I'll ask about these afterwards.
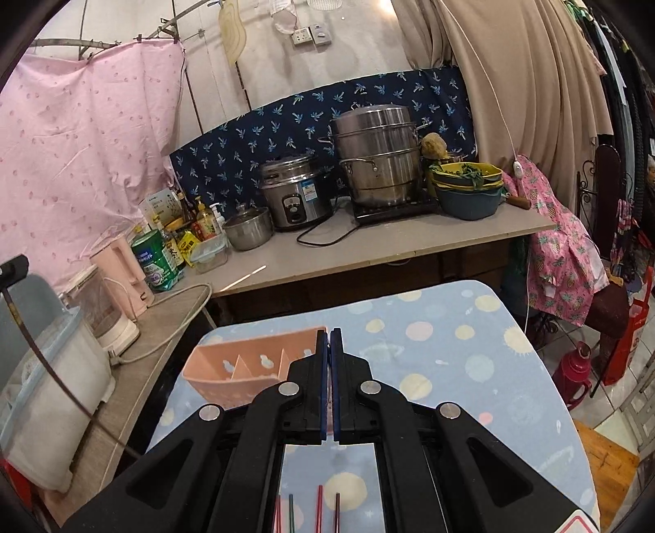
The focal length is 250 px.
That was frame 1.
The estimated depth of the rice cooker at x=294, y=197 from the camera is 0.848 meters.
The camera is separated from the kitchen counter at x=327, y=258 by 0.677 meters.
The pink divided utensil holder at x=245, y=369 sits 0.310 meters from the camera.
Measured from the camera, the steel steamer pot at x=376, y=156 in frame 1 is 0.680 meters away.
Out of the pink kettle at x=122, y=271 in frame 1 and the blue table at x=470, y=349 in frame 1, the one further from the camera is the pink kettle.
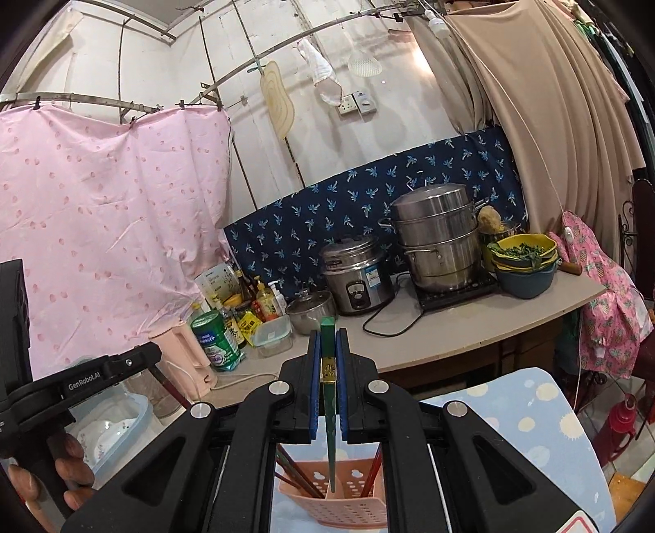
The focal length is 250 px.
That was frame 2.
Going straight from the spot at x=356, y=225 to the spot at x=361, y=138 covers 0.432 meters.
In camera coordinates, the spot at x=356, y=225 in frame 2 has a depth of 1.105 meters.
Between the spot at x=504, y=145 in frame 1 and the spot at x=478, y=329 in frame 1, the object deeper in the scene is the spot at x=504, y=145 in frame 1.
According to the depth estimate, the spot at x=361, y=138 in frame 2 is 1.081 meters from the camera.
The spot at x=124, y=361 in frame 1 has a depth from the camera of 0.424 meters.
